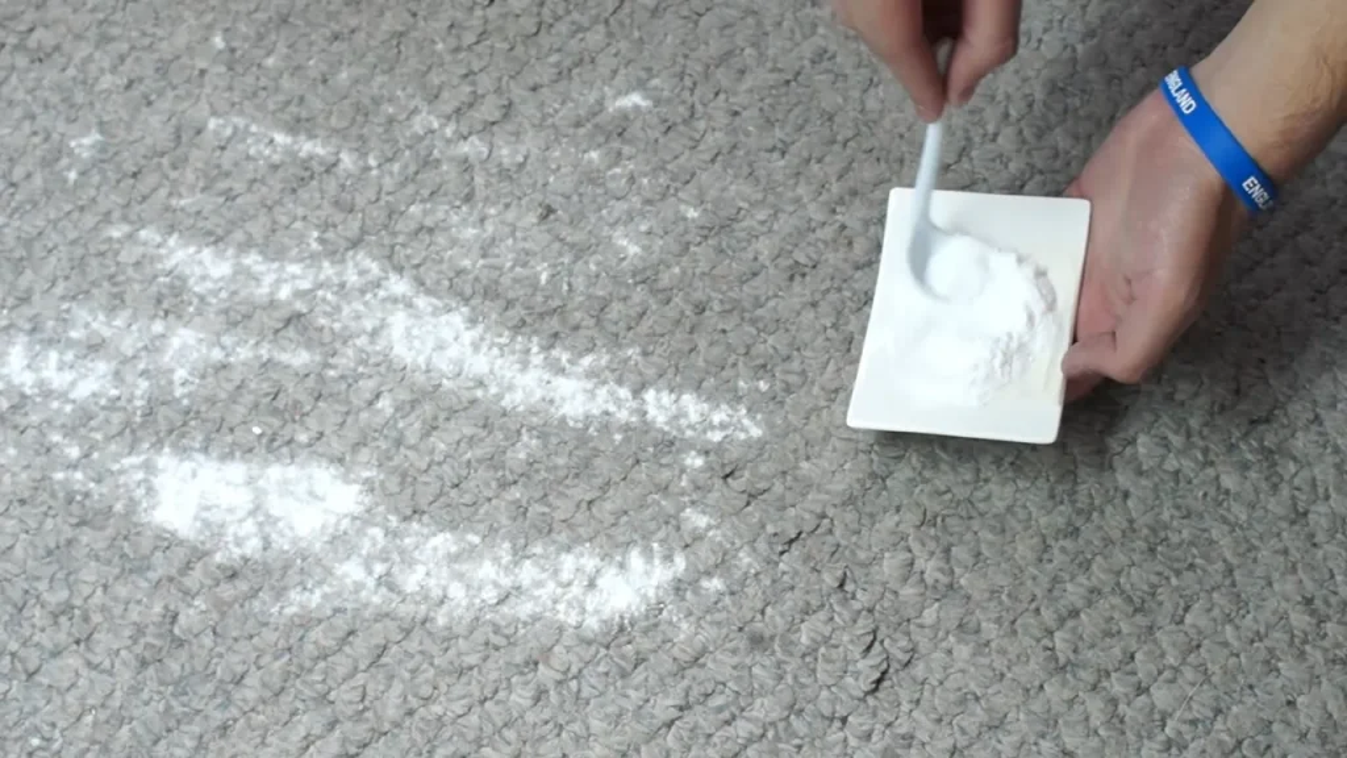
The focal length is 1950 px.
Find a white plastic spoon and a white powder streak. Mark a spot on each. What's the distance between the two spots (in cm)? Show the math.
White plastic spoon: pixel (928, 190), depth ≈ 77.6 cm
White powder streak: pixel (445, 338), depth ≈ 81.8 cm
Gap in the image plane ≈ 20.5 cm
Depth gap = 81.8 - 77.6 = 4.2 cm
Straight-line distance = √(gap in the image plane² + depth gap²) = √(20.5² + 4.2²) = 20.9 cm
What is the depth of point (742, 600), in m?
0.77
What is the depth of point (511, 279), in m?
0.82
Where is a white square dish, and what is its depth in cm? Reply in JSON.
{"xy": [899, 292], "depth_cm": 77.2}
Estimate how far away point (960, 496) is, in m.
0.78
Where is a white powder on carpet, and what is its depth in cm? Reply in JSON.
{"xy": [387, 546], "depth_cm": 79.2}
